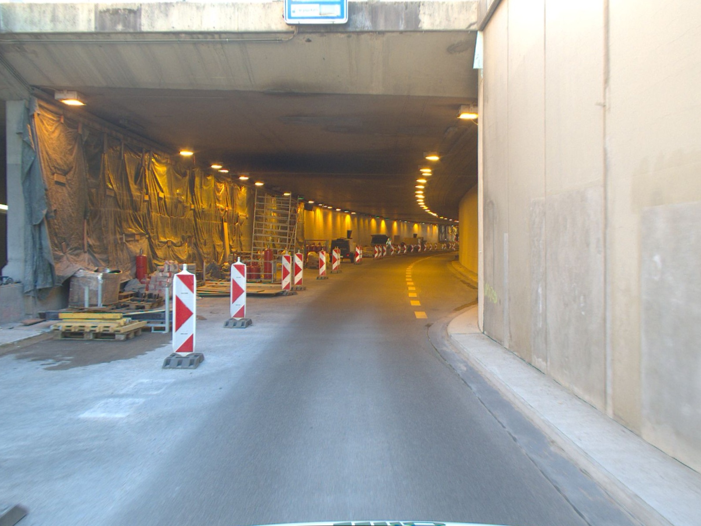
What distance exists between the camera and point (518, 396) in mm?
7458

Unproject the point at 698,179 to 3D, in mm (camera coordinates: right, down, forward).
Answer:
(2318, -530, 4704)

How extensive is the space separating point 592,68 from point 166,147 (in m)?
18.4

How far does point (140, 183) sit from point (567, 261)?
16.2 m

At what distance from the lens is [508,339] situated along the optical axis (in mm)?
10561

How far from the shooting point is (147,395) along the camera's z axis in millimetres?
7551

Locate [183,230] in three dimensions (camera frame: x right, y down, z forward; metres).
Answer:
(-6.10, -1.12, 25.88)

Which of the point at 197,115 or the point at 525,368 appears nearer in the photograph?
the point at 525,368

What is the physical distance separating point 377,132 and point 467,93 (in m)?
5.28

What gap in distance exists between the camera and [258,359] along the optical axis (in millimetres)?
9990

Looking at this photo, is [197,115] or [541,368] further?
[197,115]

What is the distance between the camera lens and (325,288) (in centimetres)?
2506

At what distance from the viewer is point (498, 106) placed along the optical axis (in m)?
11.1

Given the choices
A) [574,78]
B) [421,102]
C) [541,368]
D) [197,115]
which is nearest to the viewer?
[574,78]

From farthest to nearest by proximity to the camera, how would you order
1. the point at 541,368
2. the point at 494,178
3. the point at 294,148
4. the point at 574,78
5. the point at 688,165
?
the point at 294,148 > the point at 494,178 > the point at 541,368 > the point at 574,78 > the point at 688,165

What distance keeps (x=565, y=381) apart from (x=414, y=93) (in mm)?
7995

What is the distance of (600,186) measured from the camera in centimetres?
652

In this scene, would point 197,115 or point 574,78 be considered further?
point 197,115

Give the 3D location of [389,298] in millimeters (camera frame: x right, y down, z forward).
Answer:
(1148, 993, 20964)

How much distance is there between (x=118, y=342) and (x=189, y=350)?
254 centimetres

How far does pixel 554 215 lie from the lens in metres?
7.98

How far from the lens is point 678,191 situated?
4987mm

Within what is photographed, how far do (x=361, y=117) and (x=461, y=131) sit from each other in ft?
10.5
